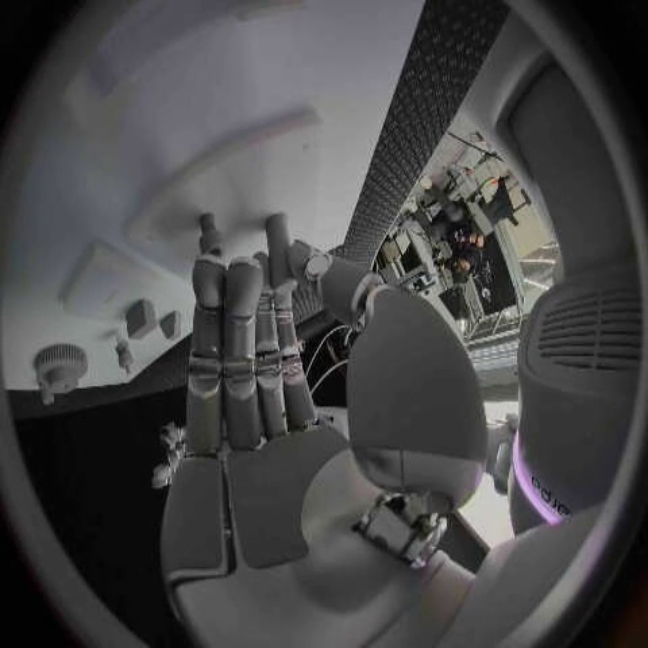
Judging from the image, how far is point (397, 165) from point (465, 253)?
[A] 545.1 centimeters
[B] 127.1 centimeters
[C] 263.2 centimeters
[C]
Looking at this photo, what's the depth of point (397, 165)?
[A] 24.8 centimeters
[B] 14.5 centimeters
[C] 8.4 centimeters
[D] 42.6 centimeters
[B]
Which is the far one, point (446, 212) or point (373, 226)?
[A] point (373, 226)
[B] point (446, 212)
[B]
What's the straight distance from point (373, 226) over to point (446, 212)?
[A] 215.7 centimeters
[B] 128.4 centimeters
[A]
